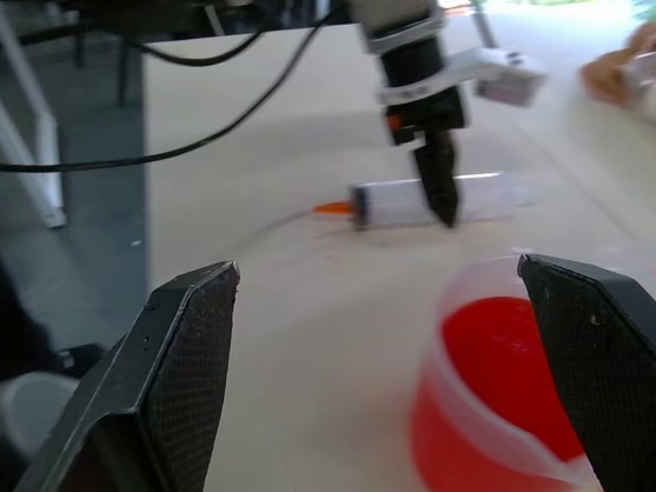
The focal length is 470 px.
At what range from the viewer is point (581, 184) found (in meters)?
0.440

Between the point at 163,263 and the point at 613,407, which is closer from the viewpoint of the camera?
the point at 613,407

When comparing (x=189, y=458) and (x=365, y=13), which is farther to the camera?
(x=365, y=13)

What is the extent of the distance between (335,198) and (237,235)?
0.304 feet

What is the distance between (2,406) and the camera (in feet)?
1.159

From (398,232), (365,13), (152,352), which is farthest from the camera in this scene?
(398,232)

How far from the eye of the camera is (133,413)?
0.184ft

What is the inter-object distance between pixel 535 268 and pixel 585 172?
1.390 ft

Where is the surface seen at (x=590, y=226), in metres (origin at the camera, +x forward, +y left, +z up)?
(0.393, -0.226, 0.017)

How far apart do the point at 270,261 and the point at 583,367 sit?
11.57 inches

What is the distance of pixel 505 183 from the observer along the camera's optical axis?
16.88 inches

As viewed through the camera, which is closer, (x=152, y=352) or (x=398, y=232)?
(x=152, y=352)

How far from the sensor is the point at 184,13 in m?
0.245

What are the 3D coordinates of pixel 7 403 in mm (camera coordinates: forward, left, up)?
(356, 247, -122)

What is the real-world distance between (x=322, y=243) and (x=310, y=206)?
0.047 metres

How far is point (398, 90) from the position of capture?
0.298m

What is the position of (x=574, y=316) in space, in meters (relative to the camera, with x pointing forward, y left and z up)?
(0.079, -0.043, -0.012)

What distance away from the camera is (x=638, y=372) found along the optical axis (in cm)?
6.3

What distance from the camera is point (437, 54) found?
290 millimetres

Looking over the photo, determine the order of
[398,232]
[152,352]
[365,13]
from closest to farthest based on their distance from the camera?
[152,352] < [365,13] < [398,232]

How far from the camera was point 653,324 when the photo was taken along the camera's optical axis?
65 mm

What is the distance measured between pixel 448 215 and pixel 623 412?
29.2cm
